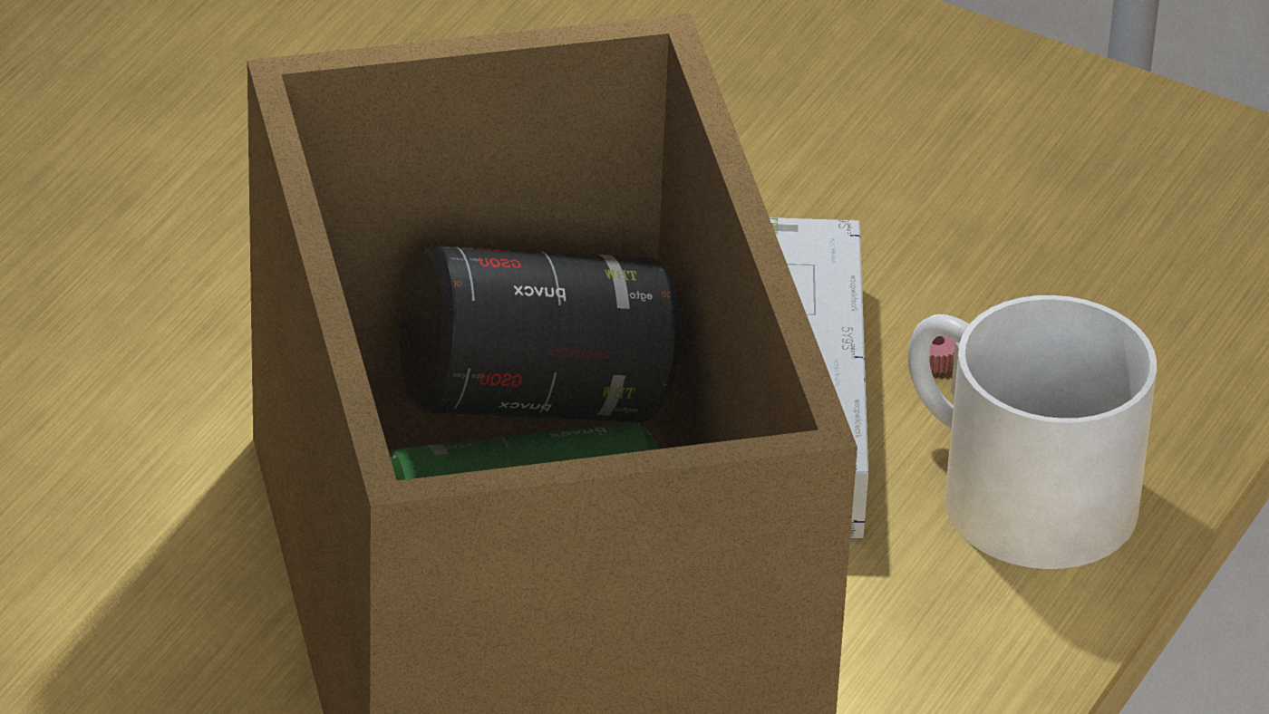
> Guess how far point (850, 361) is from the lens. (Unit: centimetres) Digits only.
250
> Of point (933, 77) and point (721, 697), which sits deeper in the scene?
point (933, 77)
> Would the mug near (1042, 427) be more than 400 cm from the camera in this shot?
no
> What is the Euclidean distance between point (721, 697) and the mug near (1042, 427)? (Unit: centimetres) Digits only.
24
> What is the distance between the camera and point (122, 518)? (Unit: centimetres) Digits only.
246
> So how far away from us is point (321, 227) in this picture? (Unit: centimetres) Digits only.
228
